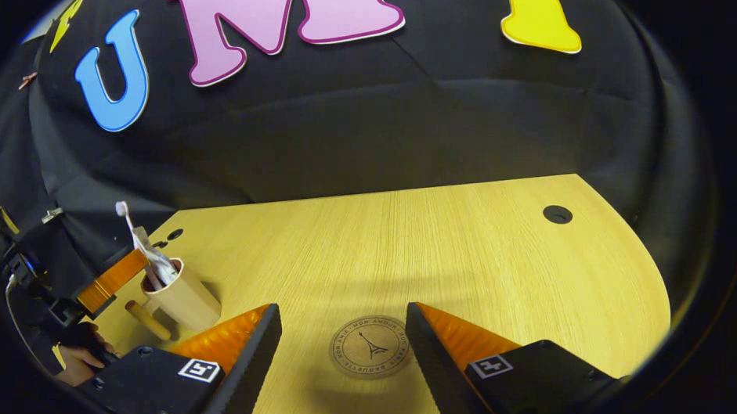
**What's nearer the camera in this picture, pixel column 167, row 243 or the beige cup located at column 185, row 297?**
The beige cup located at column 185, row 297, it seems.

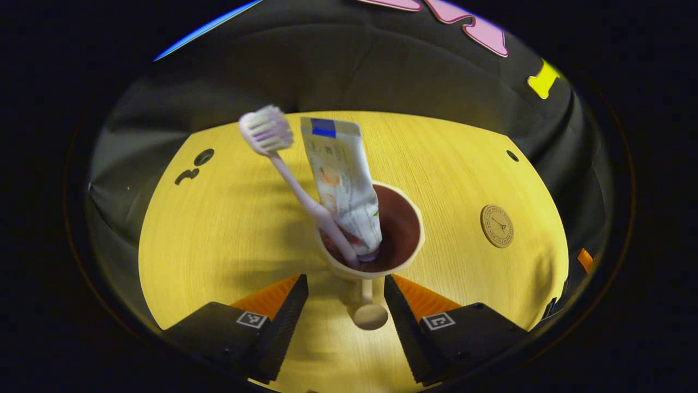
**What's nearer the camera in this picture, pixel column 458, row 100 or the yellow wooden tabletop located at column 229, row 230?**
The yellow wooden tabletop located at column 229, row 230, it seems.

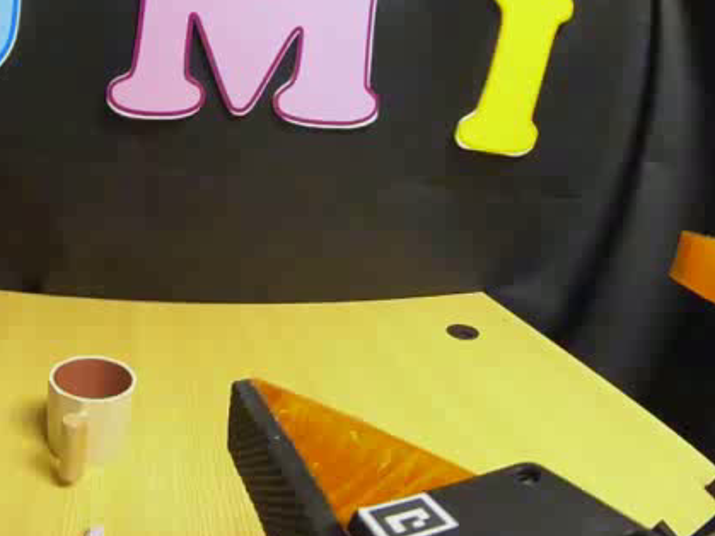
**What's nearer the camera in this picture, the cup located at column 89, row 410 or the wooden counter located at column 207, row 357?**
The cup, it seems.

